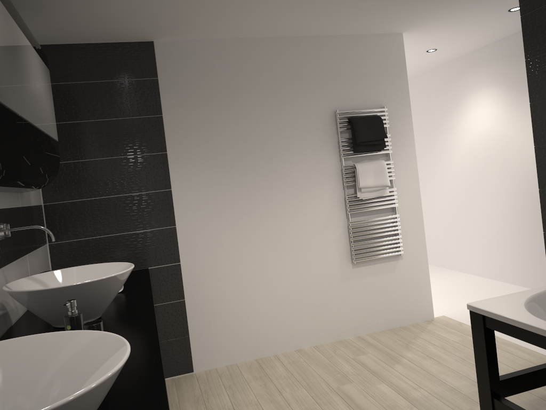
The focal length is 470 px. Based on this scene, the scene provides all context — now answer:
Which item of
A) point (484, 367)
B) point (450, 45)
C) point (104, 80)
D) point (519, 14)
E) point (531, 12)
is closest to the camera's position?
point (484, 367)

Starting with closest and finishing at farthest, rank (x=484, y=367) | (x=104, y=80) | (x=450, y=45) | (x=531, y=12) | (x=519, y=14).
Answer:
(x=484, y=367) → (x=531, y=12) → (x=104, y=80) → (x=519, y=14) → (x=450, y=45)

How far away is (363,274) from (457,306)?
117cm

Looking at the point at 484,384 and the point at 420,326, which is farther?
the point at 420,326

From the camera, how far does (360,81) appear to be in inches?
158

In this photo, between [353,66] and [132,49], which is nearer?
[132,49]

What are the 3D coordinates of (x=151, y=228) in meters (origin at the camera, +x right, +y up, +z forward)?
(-0.91, -0.29, 3.52)

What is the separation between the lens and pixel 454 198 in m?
5.75

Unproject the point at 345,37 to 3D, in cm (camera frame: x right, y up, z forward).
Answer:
(61, 128, 398)

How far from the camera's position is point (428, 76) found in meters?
5.96

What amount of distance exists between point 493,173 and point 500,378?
3230mm

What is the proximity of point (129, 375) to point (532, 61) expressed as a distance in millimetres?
2937

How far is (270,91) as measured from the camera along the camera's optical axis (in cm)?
379

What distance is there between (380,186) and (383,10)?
4.47 ft

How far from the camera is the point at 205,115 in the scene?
365 centimetres

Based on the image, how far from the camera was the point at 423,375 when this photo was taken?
3.11m

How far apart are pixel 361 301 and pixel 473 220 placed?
7.35 ft

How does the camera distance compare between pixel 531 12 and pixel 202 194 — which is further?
pixel 202 194

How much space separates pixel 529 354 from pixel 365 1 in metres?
2.66

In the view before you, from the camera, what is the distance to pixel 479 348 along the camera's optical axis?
7.47ft

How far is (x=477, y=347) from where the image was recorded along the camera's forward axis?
2.29 meters

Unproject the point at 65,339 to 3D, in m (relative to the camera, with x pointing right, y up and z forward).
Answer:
(-0.53, -0.38, 1.21)

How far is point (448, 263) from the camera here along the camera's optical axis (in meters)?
6.03
